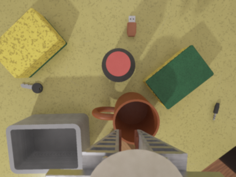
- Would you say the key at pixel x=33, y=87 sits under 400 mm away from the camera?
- Yes.
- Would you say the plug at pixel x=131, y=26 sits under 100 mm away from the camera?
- No.
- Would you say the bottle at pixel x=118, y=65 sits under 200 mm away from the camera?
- Yes.
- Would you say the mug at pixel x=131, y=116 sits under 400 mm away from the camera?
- Yes.
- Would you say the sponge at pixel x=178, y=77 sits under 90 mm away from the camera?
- No.
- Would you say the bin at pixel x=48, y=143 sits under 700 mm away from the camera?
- Yes.
